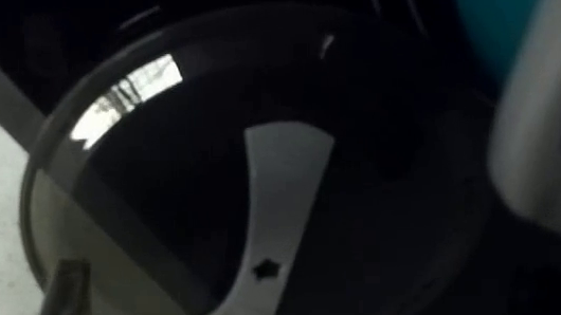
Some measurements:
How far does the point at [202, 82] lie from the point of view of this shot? Its depth is about 0.157 meters.
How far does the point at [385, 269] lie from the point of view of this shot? Its depth is about 0.199 meters.
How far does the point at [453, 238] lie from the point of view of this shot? Its depth is about 0.201 meters.
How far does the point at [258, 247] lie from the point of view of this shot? Its depth is about 0.185 meters.
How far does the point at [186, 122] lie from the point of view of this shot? Its depth is about 0.162 meters.
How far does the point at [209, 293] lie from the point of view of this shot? Its depth is about 0.194 meters.
